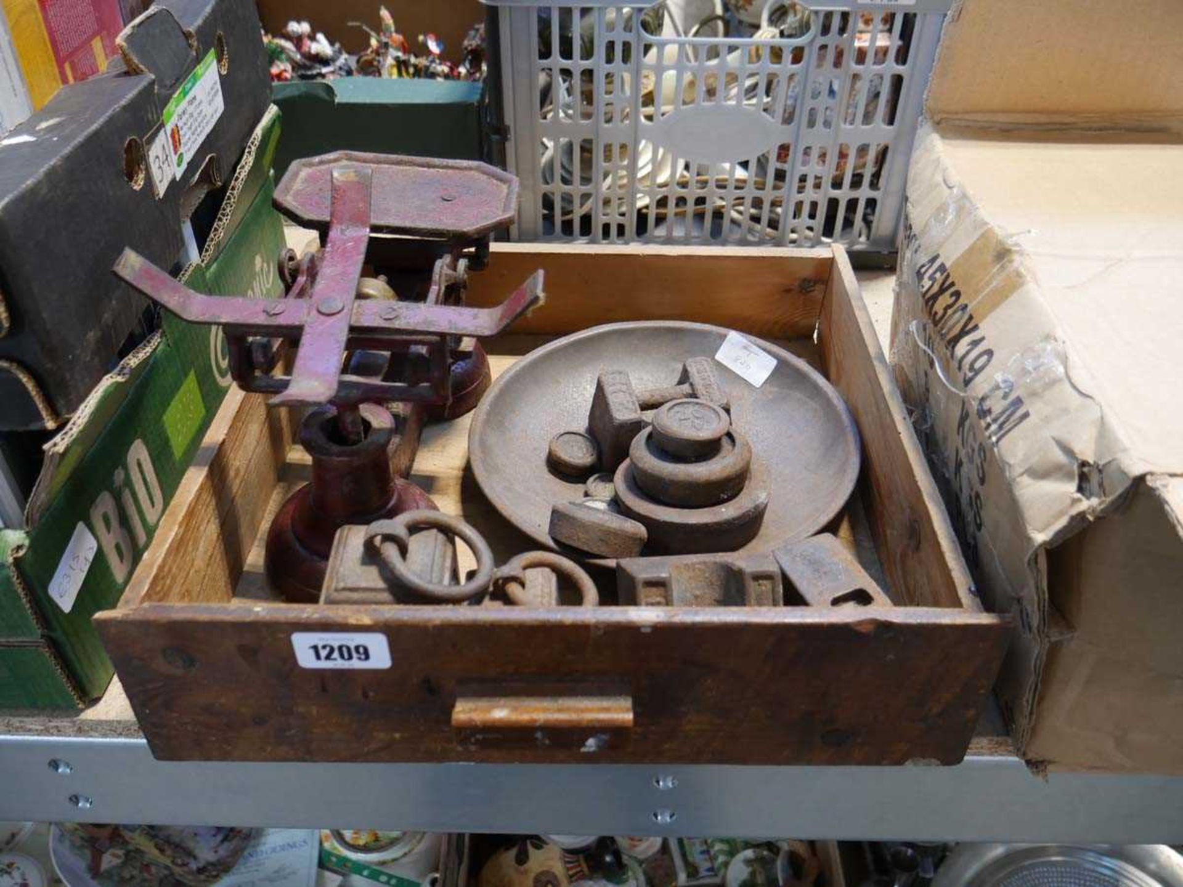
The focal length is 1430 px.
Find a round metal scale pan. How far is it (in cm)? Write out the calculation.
Position in the image: (657, 360)
Edges: (475, 413), (856, 438)
Size in the image = √((856 − 475)² + (438 − 413)²) = 382 px
Actual size ≈ 23.3 cm
Depth = focal length × actual size ÷ size in the image = 1430 × 23.3 ÷ 382 = 87.2 cm
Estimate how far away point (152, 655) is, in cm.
64.2
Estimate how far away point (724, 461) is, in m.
0.775
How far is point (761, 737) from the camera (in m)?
0.679
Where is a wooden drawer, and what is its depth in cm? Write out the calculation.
Position in the image: (574, 656)
Edges: (105, 635), (950, 543)
Size in the image = √((950 − 105)² + (635 − 543)²) = 850 px
Actual size ≈ 39.8 cm
Depth = focal length × actual size ÷ size in the image = 1430 × 39.8 ÷ 850 = 67.0 cm
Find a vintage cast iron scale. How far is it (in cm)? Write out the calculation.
Position in the image: (363, 332)
Edges: (285, 595), (416, 159)
Size in the image = √((416 − 285)² + (595 − 159)²) = 455 px
Actual size ≈ 24.2 cm
Depth = focal length × actual size ÷ size in the image = 1430 × 24.2 ÷ 455 = 76.1 cm
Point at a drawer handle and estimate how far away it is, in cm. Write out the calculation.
Position in the image: (544, 712)
Edges: (452, 714), (632, 712)
Size in the image = √((632 − 452)² + (714 − 712)²) = 180 px
Actual size ≈ 8.1 cm
Depth = focal length × actual size ÷ size in the image = 1430 × 8.1 ÷ 180 = 64.3 cm
